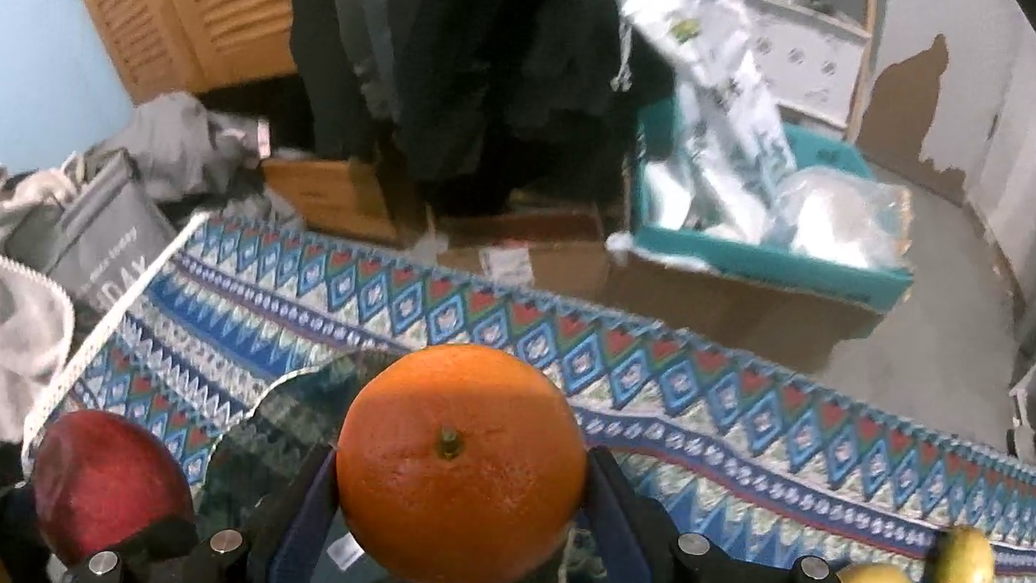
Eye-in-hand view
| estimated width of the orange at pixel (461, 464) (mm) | 58 |
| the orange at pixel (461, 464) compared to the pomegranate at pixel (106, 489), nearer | orange |
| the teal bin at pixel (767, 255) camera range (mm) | 365 |
